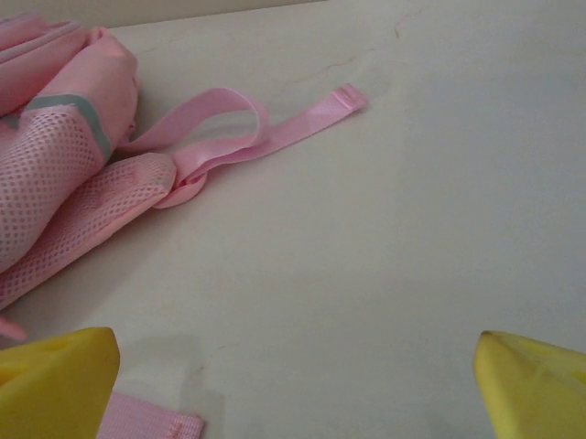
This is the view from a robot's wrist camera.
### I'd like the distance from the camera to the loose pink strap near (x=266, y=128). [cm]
24 centimeters.

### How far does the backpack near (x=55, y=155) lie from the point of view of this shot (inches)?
7 inches.

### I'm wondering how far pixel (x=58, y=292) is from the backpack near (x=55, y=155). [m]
0.07 meters.

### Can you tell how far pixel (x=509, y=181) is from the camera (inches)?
7 inches.

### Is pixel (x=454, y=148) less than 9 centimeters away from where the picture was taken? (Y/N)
N.

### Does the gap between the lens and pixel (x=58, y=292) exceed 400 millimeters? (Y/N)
N.

